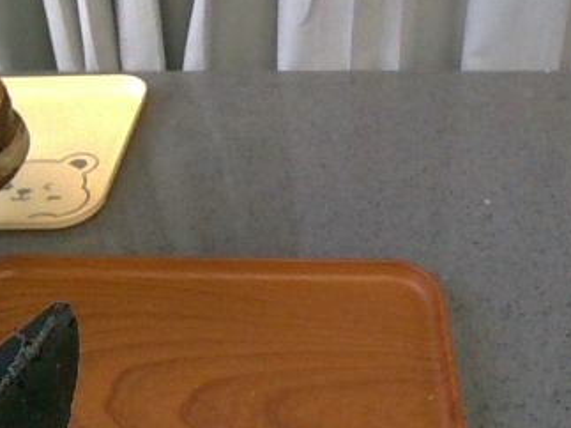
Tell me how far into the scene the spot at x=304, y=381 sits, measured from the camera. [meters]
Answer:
~0.396 meters
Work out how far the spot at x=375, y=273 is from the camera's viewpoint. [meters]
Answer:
~0.456 meters
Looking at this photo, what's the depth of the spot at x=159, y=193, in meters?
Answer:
~0.547 meters
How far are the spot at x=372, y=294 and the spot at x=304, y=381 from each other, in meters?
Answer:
~0.078 meters
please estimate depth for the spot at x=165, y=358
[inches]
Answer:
~16.3 inches
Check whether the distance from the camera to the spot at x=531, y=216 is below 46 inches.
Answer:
yep
